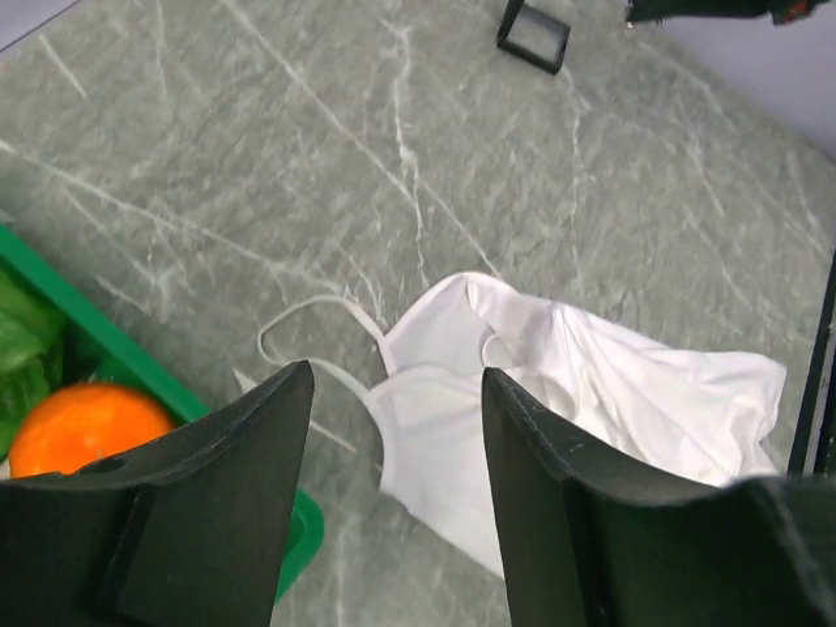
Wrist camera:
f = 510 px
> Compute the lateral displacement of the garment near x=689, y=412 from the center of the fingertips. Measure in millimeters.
right by 230
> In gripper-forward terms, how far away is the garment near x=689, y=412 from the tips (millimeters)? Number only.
129
